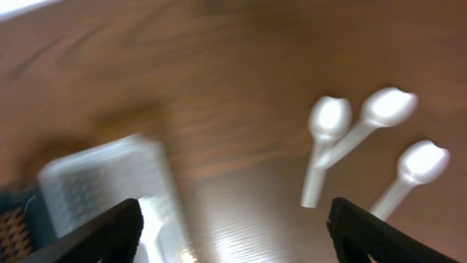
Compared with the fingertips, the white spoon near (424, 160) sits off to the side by 28 centimetres right.
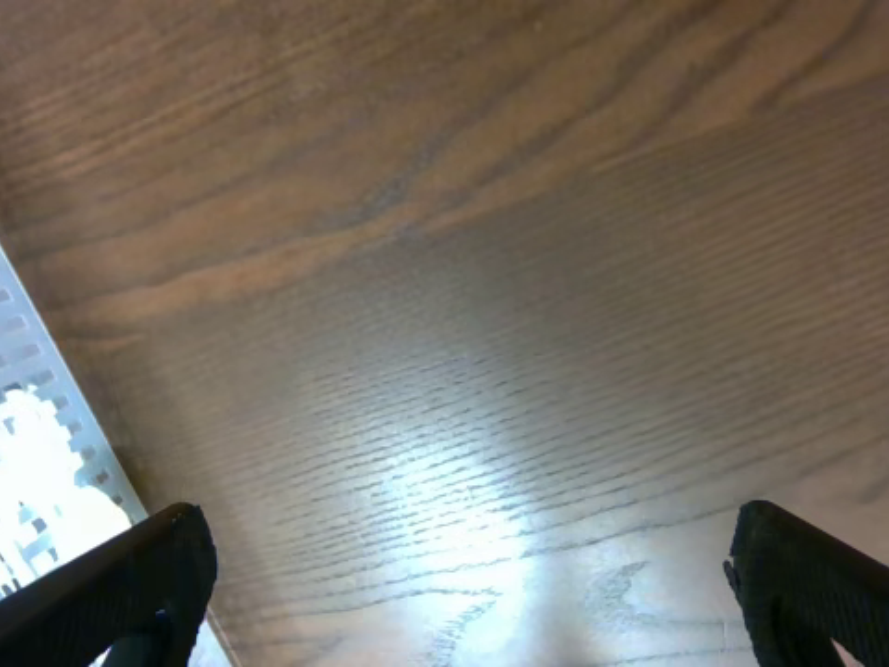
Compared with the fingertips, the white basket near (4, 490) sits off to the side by 18 centimetres left.
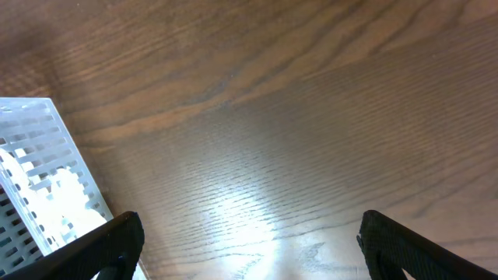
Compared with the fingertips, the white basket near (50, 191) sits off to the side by 19 centimetres left.
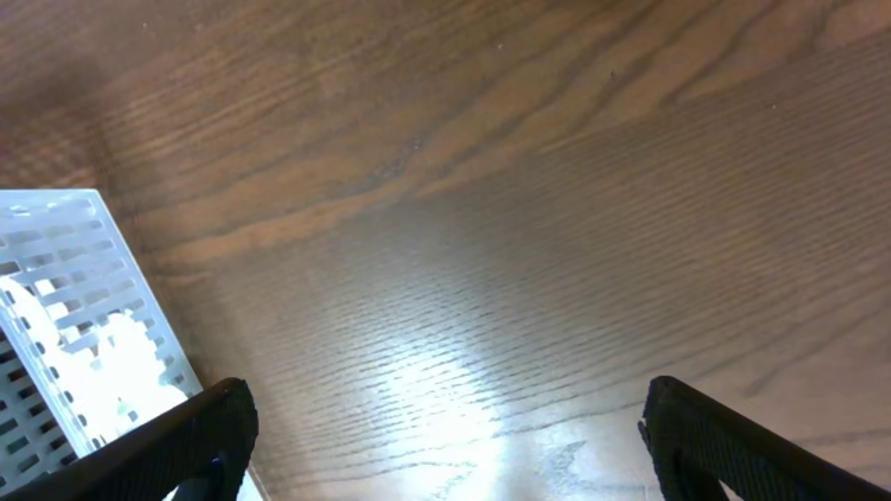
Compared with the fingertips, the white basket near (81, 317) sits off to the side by 20 centimetres left.
